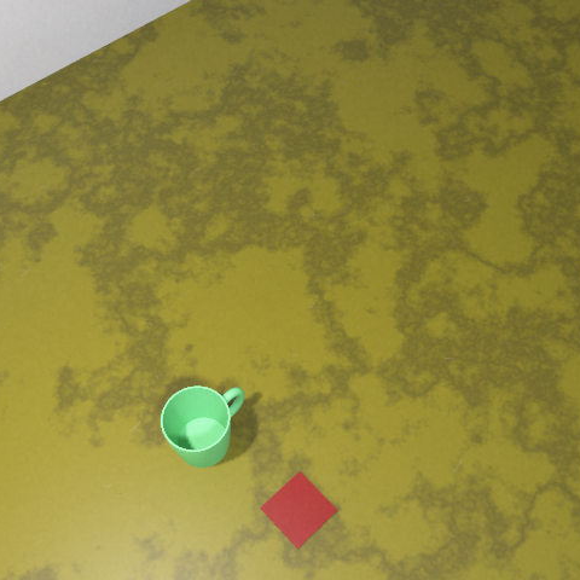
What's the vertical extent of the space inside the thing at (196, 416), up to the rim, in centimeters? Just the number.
7.4
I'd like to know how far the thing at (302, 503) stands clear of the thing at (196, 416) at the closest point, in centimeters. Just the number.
7.0
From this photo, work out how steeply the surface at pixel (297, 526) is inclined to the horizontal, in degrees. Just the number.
0
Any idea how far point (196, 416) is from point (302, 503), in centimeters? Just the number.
15.6
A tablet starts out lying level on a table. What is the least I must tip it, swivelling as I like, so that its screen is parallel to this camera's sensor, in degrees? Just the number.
29
